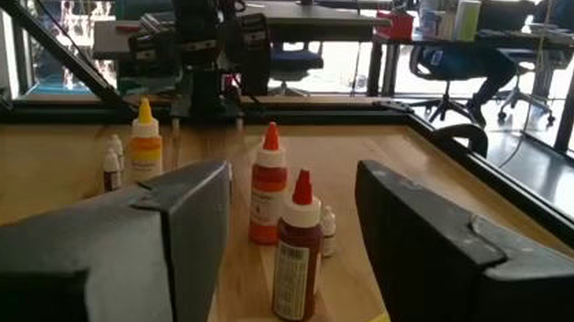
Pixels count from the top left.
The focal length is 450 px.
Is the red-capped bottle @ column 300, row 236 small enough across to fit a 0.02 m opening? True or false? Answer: False
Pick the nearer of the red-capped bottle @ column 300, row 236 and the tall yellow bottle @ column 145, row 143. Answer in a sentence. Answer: That's the red-capped bottle.
